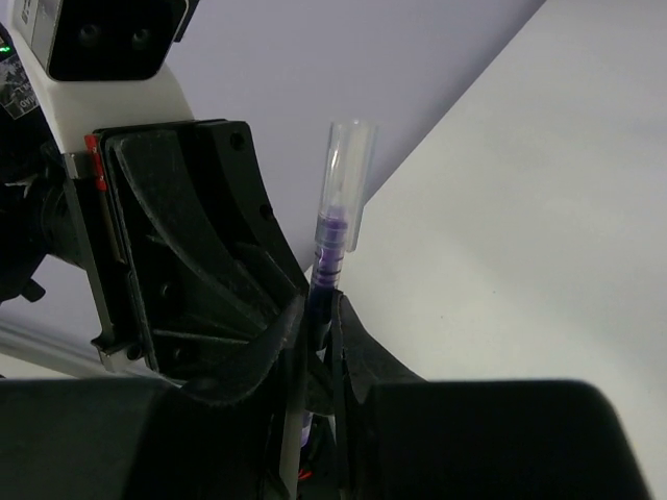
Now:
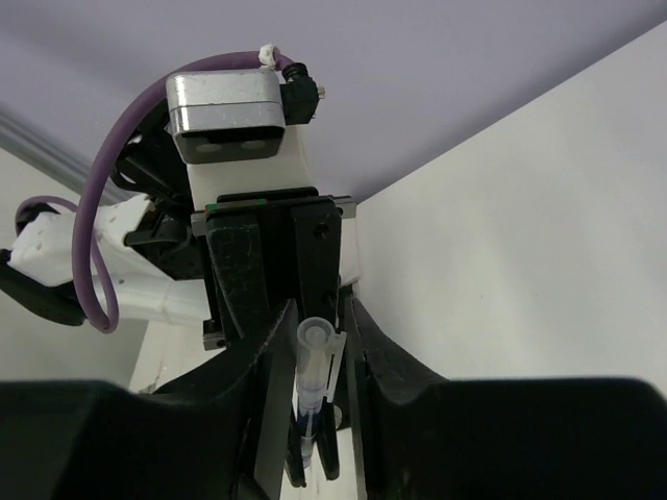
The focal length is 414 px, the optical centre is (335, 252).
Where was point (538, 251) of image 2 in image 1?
[473, 250]
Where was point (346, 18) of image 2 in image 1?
[224, 102]
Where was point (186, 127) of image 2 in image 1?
moved
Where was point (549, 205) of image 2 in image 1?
[468, 206]
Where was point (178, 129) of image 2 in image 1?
moved
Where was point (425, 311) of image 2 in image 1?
hidden
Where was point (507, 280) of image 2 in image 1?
[454, 289]
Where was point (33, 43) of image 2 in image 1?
out of view
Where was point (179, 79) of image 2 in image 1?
moved
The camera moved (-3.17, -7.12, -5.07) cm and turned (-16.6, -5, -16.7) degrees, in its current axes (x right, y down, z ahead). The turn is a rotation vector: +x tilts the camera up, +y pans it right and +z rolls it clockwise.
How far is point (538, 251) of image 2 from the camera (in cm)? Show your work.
Same point in image 1: (473, 250)
Lens distortion: small
With the camera's turn undone = (473, 250) rotated by (16.6, 5, 16.7) degrees = (532, 175)
Parallax in y = 175 - 251 = -76 px
Pixels from centre = 175 - 252 = -77 px
Depth = (focal length × move down - pixels from centre × move ahead) / parallax = (414 × (-7.12) - (-77) × (-5.07)) / (-76) = (-2947.68 - 390.39) / (-76) = -3338.07 / (-76) = 43.9 cm
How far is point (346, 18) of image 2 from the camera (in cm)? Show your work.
Same point in image 1: (224, 102)
Lens distortion: small
With the camera's turn undone = (224, 102) rotated by (16.6, 5, 16.7) degrees = (320, -75)
Parallax in y = -75 - 18 = -93 px
Pixels from centre = -75 - 252 = -327 px
Depth = (focal length × move down - pixels from centre × move ahead) / parallax = (414 × (-7.12) - (-327) × (-5.07)) / (-93) = (-2947.68 - 1657.89) / (-93) = -4605.57 / (-93) = 49.5 cm
